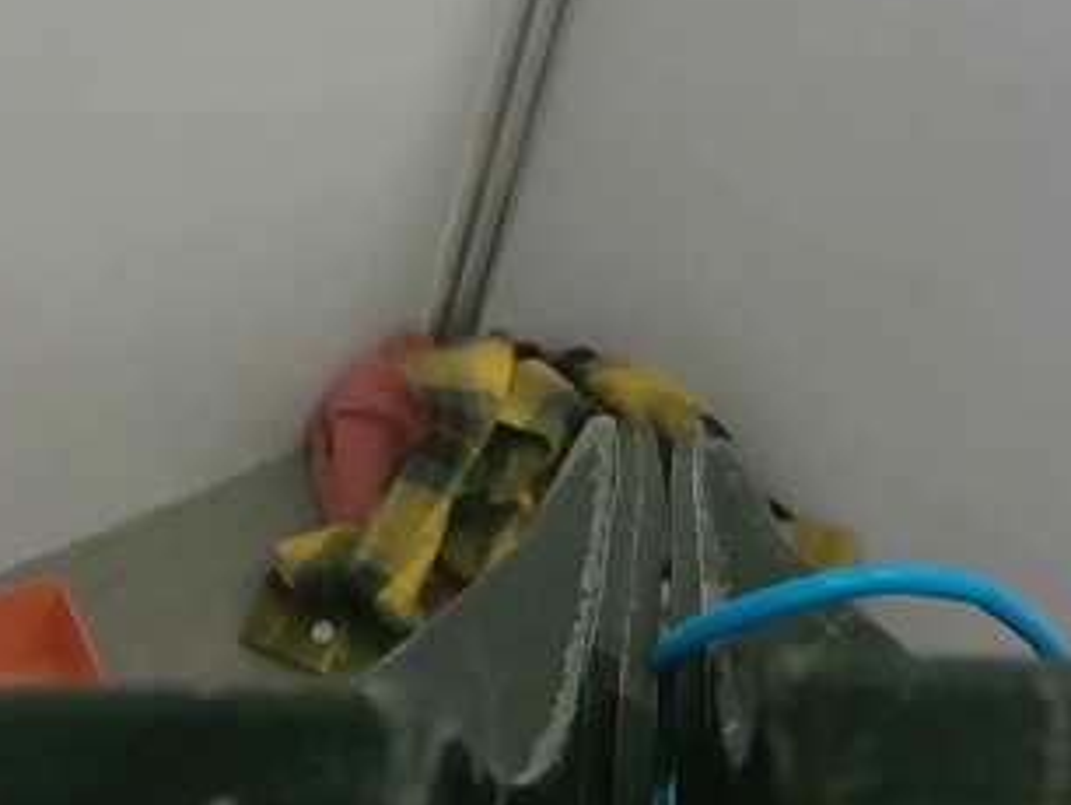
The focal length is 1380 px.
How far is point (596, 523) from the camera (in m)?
0.108
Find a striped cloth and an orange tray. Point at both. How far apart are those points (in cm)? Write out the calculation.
Striped cloth: pixel (348, 593), depth ≈ 84.5 cm
Orange tray: pixel (22, 631), depth ≈ 78.6 cm
Offset across the image ≈ 17.4 cm
Depth offset = 84.5 - 78.6 = 5.9 cm
Distance = √(offset across the image² + depth offset²) = √(17.4² + 5.9²) = 18.4 cm
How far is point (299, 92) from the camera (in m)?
0.830
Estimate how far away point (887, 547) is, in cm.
90.3
